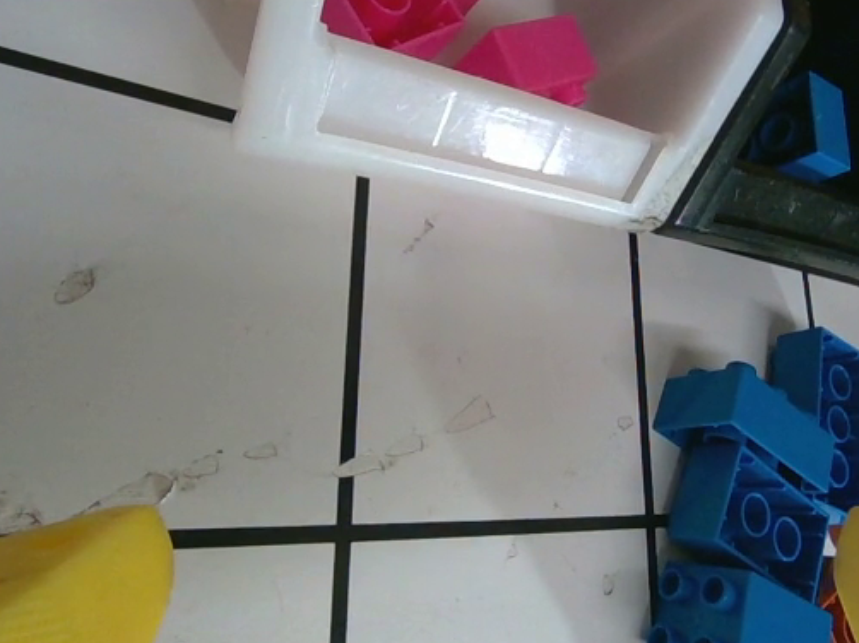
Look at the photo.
[request] Should the camera pan left to bring the square blue plastic brick seen at 736,635 to the centre of the shot?
[reply] No.
[request] Is the horizontal gap from the square blue plastic brick seen at 736,635 to the right edge bigger than half the image width?
[reply] No.
